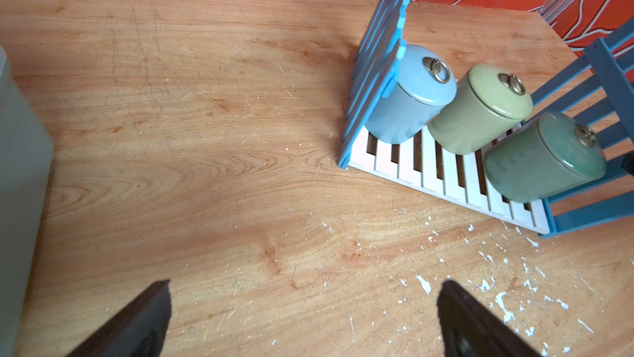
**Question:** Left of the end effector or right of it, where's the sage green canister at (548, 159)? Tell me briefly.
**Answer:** Should be right.

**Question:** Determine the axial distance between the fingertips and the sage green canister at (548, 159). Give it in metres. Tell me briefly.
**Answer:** 0.193 m ahead.

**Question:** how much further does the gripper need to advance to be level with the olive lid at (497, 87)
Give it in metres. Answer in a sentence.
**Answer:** That'd be 0.241 m.

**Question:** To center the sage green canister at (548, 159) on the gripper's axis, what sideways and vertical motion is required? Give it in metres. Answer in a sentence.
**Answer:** Move the gripper 0.273 m right and 0.063 m down.

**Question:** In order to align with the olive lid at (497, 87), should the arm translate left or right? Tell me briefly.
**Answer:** Right, judging by the image.

